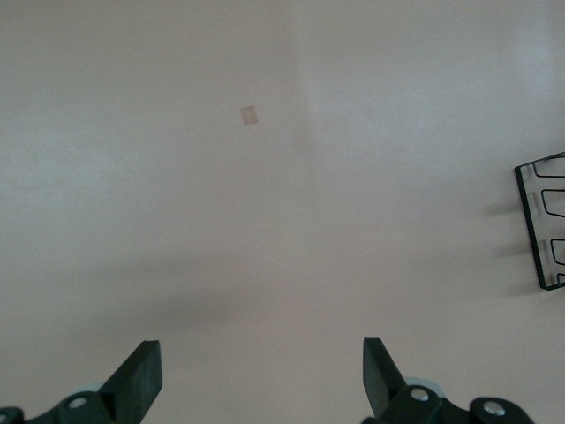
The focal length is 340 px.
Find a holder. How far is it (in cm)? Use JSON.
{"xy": [542, 221], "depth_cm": 58.9}
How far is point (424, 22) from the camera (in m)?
0.55
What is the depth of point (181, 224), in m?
0.58
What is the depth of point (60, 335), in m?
0.59
